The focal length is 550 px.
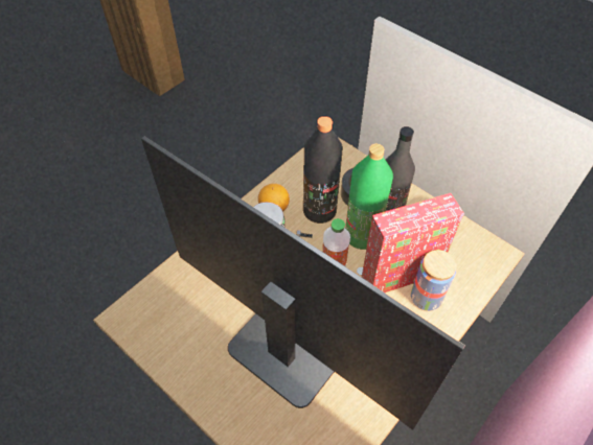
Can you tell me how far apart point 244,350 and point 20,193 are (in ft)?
5.29

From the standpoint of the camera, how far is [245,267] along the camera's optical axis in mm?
1011

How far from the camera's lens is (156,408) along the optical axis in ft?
5.93

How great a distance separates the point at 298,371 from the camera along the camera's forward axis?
115.3 cm

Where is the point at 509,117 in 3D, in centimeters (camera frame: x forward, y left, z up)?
(136.7, -53.8, 26.5)

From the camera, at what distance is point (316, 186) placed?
1.27 m

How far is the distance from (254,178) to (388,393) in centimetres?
154.5

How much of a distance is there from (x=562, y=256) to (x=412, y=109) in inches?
40.32

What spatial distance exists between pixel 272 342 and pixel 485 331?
1.13m

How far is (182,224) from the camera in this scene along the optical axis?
1.07 metres

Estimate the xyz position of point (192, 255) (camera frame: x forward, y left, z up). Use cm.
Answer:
(115.9, 21.8, -7.0)

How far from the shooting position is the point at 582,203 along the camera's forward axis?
2.31m

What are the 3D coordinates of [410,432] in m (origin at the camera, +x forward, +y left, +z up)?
(1.758, -0.367, -0.679)

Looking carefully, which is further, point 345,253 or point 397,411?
point 345,253

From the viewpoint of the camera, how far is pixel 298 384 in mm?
1136

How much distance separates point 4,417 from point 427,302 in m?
1.44

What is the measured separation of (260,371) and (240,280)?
0.22 metres

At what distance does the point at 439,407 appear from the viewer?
1.80 metres

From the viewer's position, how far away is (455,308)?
1.25m
